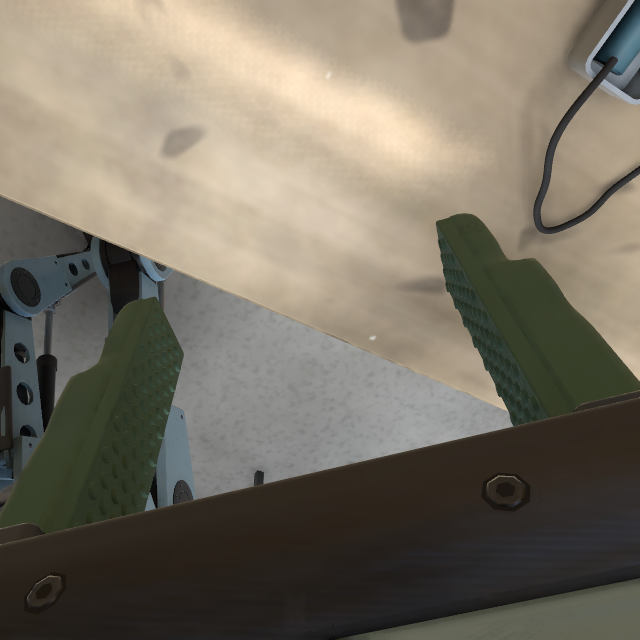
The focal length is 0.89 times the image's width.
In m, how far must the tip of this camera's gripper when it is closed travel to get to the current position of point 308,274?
0.293

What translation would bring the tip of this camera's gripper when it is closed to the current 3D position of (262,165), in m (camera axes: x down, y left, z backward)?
(-0.099, 0.035, -0.245)

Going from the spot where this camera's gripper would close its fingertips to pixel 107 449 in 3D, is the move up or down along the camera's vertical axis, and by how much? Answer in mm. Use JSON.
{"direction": "down", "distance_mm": 31}

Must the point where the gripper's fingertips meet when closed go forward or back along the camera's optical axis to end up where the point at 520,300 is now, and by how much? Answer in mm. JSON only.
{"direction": "back", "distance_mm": 47}

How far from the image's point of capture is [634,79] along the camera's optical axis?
0.374 metres

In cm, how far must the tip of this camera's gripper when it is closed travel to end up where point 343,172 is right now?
26.9

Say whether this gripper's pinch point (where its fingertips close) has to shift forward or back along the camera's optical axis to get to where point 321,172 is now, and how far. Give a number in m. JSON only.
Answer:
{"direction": "forward", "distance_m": 0.250}

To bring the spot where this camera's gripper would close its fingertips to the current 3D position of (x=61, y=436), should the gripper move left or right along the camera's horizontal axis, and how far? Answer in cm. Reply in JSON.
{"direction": "left", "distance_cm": 4.4}

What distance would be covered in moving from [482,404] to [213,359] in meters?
0.791

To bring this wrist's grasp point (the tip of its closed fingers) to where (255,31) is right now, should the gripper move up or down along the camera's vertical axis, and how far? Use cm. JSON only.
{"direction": "up", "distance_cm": 16.9}

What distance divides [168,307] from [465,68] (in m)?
1.201

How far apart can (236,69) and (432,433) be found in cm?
152.1

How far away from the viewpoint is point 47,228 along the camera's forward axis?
1.336m

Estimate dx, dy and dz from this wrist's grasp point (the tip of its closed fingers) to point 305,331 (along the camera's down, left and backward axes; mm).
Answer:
(38, 34, -1372)

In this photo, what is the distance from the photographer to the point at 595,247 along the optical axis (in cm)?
44.5

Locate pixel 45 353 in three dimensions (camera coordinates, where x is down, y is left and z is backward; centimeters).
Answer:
(5.7, 47.0, -98.5)

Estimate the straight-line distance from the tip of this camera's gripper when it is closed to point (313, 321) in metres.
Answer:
0.315

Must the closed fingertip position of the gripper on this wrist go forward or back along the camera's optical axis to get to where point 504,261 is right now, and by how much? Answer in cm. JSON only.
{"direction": "back", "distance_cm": 3.5}

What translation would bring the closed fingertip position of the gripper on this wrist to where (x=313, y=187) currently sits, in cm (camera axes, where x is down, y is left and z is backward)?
(-8.6, 0.0, -25.5)

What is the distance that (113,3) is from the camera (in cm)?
34.2
